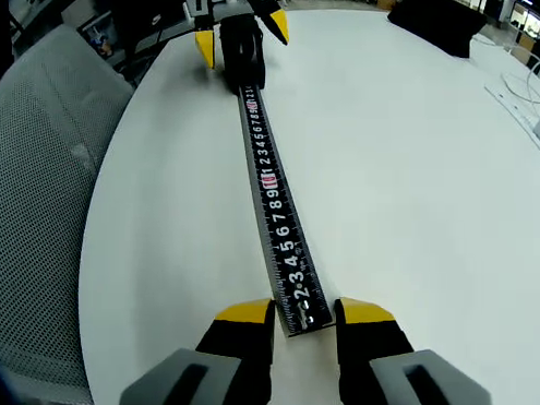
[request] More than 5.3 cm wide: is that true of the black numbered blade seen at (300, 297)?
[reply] no
